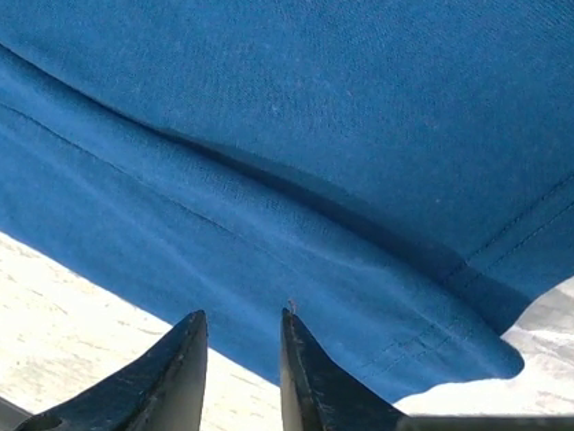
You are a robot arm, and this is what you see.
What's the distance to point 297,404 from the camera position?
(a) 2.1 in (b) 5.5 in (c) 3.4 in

(c)

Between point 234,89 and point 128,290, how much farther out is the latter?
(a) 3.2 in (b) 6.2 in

(a)

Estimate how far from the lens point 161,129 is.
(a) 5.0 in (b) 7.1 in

(b)

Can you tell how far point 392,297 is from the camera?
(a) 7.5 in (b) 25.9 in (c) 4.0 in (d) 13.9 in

(a)

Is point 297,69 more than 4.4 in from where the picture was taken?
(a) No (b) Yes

(b)

